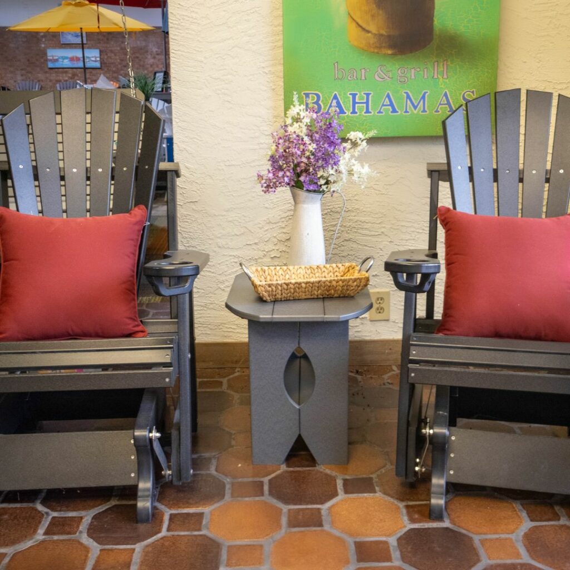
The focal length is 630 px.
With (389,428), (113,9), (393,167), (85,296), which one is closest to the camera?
(85,296)

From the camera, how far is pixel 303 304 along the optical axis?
1835 mm

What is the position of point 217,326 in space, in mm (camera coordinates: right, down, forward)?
(-286, 176, 2650)

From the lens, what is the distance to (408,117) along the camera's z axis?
243cm

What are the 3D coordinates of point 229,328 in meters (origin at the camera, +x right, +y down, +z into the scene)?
(-0.24, 0.19, 2.65)

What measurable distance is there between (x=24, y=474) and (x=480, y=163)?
166 centimetres

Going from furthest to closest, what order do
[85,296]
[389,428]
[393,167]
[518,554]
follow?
1. [393,167]
2. [389,428]
3. [85,296]
4. [518,554]

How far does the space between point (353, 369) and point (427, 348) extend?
41.1 inches

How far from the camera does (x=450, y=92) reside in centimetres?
240

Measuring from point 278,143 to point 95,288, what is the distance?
0.73 metres

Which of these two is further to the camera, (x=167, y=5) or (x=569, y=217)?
(x=167, y=5)

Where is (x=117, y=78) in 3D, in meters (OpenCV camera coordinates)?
(-3.02, -3.73, 11.30)

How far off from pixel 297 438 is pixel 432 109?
135 centimetres

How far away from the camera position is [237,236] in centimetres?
256

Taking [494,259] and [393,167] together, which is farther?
[393,167]

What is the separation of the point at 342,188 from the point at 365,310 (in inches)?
34.8

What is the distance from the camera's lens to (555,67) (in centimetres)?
242

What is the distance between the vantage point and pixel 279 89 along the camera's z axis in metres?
2.44

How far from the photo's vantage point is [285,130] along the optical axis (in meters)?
2.05

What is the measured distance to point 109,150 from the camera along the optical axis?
80.8 inches

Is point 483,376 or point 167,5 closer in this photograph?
point 483,376

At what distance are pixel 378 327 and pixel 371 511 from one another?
1106mm

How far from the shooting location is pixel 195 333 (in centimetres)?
267
